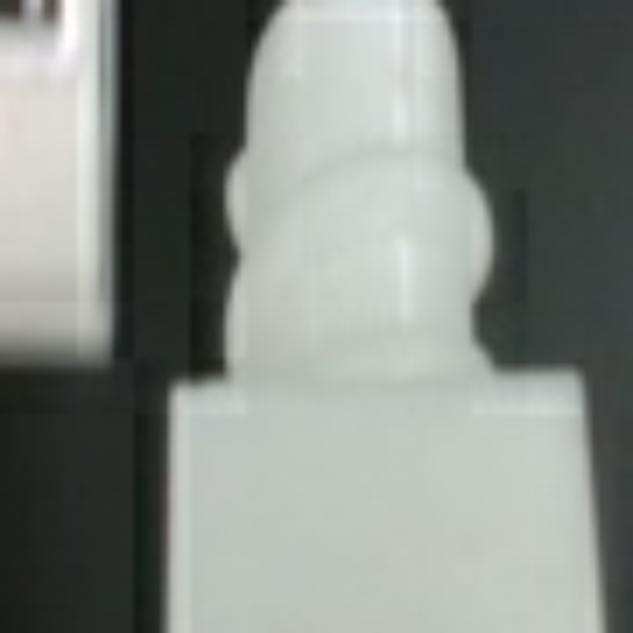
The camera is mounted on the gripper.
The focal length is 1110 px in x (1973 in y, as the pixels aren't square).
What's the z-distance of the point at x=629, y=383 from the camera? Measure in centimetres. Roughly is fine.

Its depth is about 19 cm.

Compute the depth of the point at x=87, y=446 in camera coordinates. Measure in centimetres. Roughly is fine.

Around 18 cm.

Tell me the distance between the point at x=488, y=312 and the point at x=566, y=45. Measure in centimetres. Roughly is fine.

They're about 3 cm apart.

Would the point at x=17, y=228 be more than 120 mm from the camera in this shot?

yes

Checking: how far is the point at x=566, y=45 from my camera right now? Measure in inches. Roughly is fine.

Around 8 in.

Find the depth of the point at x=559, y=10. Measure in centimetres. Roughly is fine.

Close to 20 cm.

